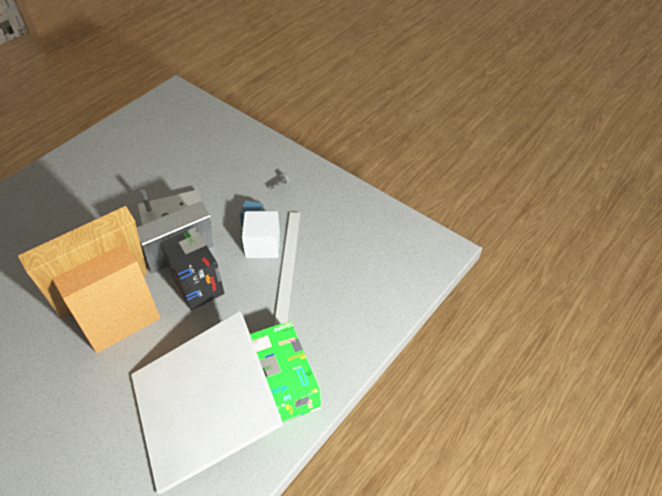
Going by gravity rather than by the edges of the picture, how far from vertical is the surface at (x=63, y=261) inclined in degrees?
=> 18°.
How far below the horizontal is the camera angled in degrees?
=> 51°.
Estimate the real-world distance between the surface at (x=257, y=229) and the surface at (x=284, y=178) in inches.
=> 5.8 inches.
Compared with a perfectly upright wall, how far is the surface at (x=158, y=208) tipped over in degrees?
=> 89°.
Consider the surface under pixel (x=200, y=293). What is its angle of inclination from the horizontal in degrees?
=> 90°.
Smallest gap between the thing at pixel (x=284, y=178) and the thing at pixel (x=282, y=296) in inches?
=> 2.3 inches.
